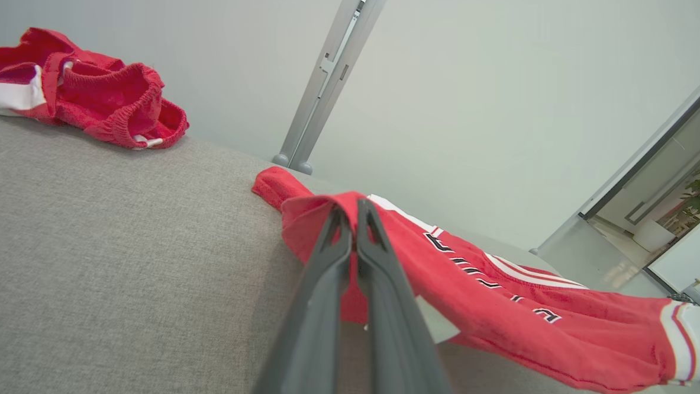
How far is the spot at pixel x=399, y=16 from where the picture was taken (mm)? 589
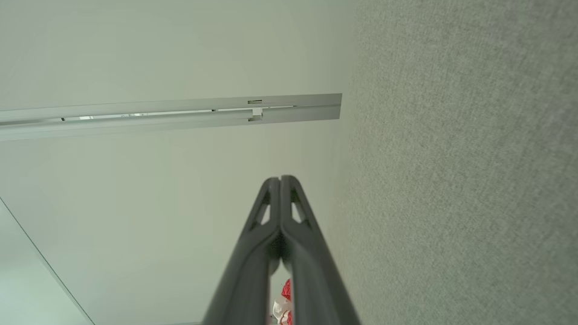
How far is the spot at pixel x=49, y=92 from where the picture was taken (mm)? 651
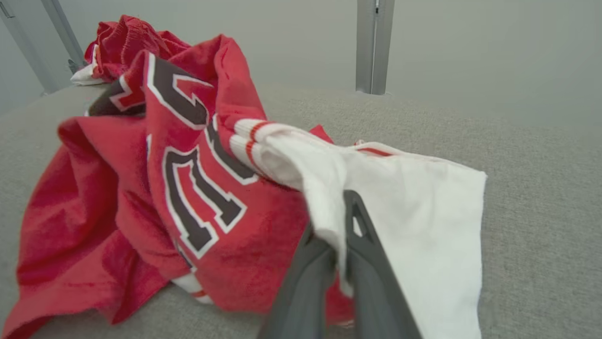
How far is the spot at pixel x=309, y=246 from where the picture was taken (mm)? 76
